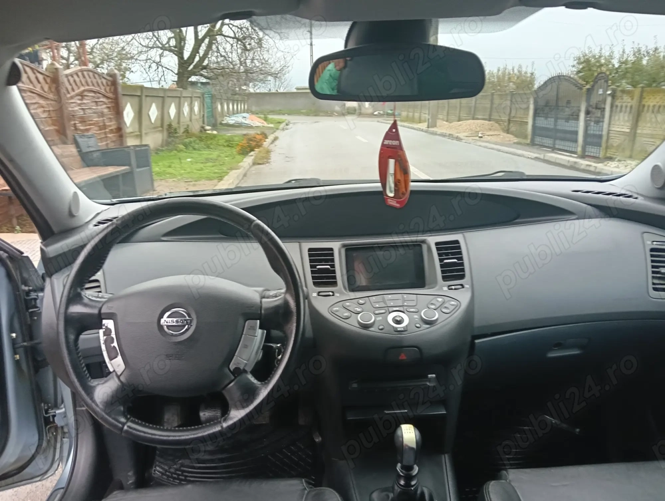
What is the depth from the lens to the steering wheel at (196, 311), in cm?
83.9
